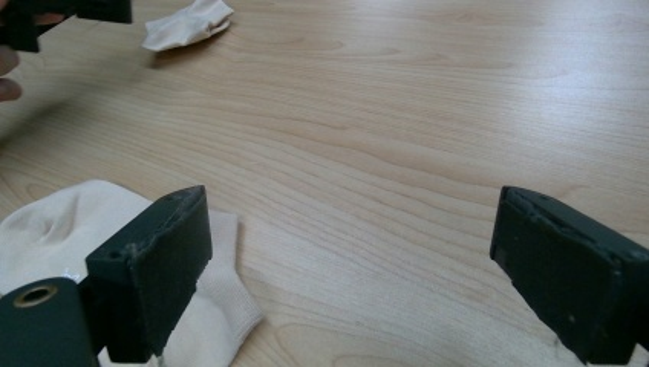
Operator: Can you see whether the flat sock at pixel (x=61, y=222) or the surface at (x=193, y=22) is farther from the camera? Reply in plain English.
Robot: The surface at (x=193, y=22) sits farther back.
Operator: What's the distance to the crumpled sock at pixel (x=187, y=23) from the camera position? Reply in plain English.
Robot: The depth is 32.6 cm.
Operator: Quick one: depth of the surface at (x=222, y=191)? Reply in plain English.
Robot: The depth is 21.0 cm.
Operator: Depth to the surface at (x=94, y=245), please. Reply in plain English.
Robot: I'd estimate 20.1 cm.
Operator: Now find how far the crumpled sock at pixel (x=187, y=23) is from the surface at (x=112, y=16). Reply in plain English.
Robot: About 7.5 cm, straight-line.
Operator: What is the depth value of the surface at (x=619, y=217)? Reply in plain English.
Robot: Close to 15.5 cm.
